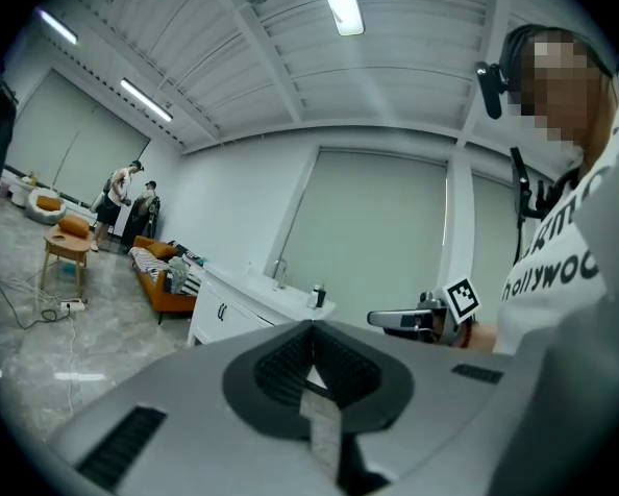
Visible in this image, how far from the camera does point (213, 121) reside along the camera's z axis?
2144 millimetres

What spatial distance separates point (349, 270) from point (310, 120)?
1.83 meters

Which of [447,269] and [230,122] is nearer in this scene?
[447,269]

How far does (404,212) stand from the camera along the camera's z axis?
136.7cm

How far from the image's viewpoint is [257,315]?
3.040ft

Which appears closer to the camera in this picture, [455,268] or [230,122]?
[455,268]

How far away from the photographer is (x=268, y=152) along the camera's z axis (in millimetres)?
1981

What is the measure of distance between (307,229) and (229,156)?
207.0 centimetres

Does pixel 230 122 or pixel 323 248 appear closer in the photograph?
pixel 323 248

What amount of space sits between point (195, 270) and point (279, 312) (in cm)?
121.7

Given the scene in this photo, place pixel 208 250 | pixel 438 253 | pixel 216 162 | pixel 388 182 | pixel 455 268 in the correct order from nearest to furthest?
1. pixel 455 268
2. pixel 438 253
3. pixel 388 182
4. pixel 208 250
5. pixel 216 162

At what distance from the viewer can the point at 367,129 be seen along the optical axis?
1.52m

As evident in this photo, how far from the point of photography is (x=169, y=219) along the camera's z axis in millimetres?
2637

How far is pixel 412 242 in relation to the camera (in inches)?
50.79

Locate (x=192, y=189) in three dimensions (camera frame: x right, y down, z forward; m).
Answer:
(-2.274, -1.121, 2.534)

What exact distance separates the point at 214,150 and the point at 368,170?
10.153 feet

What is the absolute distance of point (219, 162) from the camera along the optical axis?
2421 millimetres

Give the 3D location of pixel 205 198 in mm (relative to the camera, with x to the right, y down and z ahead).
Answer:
(-1699, -798, 2245)

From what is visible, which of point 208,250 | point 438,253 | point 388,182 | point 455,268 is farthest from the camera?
point 208,250

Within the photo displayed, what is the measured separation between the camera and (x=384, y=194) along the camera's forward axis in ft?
4.83

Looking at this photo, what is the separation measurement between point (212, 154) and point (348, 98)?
2799mm

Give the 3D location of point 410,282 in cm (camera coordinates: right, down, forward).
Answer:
(88.2, 31.4, 122.6)

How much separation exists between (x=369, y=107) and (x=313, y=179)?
1.07 metres
